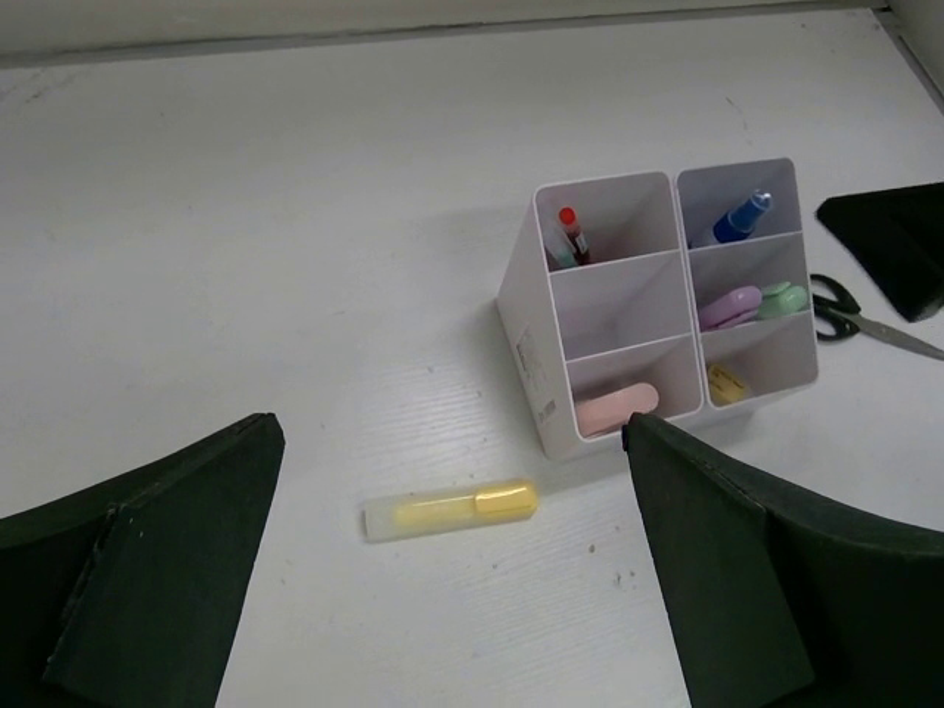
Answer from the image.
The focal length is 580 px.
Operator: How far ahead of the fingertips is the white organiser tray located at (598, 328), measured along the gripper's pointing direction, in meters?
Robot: 0.227m.
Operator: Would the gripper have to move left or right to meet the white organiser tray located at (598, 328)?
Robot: Right.
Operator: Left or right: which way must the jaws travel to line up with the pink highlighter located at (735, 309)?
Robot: Right.
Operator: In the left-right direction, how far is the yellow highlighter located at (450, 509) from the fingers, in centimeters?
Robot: Left: 1.1cm.
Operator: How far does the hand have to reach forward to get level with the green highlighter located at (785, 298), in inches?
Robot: 7.3in.
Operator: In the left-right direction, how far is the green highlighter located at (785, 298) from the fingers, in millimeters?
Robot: Right: 207mm.
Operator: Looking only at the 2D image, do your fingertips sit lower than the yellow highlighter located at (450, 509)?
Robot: No.
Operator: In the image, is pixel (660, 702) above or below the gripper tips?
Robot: Below.
